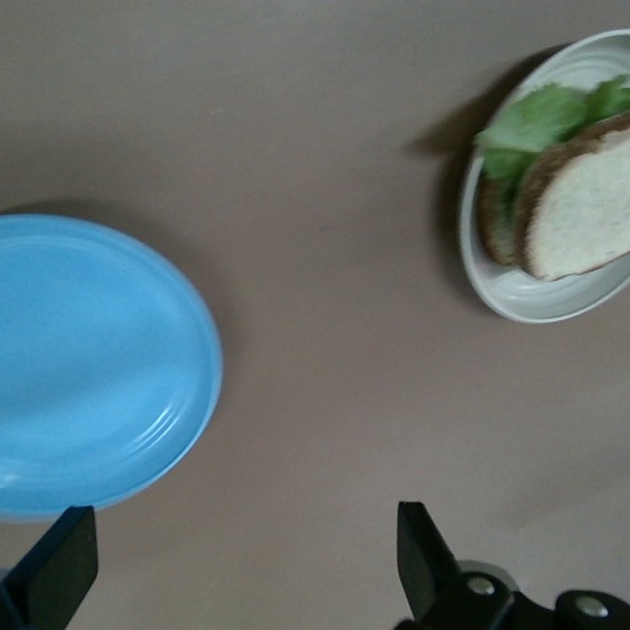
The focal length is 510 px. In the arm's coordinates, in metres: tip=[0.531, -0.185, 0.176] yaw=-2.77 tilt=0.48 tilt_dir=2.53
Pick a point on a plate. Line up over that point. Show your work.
Plate: pixel (40, 364)
Where the gripper would land: (187, 305)
Offset right in the image ≈ -0.090 m
Offset up in the image ≈ -0.029 m
Image right, in the arm's axes = (cos(yaw), sin(yaw)) = (cos(-2.77), sin(-2.77)) = (-0.932, -0.363)
Image up, in the arm's axes = (-sin(yaw), cos(yaw)) = (0.363, -0.932)
Move = offset right × image right + offset up × image up = -0.090 × (-0.932, -0.363) + (-0.029) × (0.363, -0.932) = (0.073, 0.060) m
New position = tip + move = (0.531, -0.185) + (0.073, 0.060) = (0.604, -0.125) m
Length of the move = √(0.073² + 0.060²) = 0.094 m
Lined up already (within 0.02 m)? 0.094 ≥ 0.02, so no
